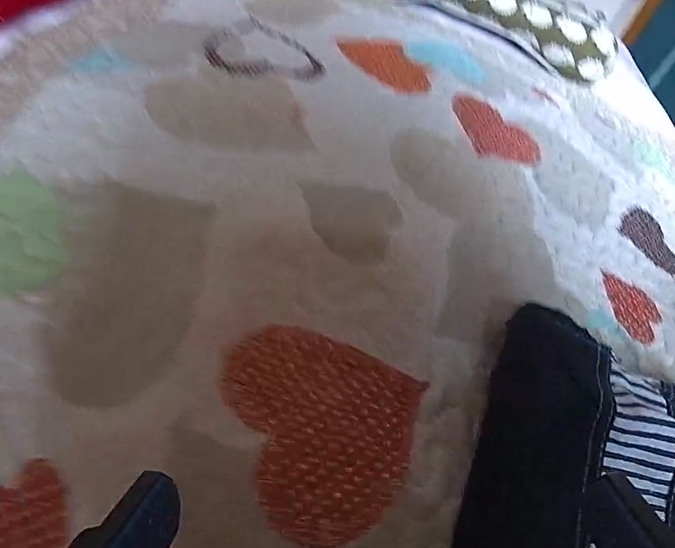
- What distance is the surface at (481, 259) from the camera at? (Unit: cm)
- 27.8 centimetres
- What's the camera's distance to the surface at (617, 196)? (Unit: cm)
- 39.5 centimetres
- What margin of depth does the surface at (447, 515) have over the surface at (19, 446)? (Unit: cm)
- 2.8 centimetres
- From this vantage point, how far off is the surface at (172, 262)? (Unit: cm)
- 21.9 centimetres
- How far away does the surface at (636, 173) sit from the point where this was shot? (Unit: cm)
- 45.5 centimetres
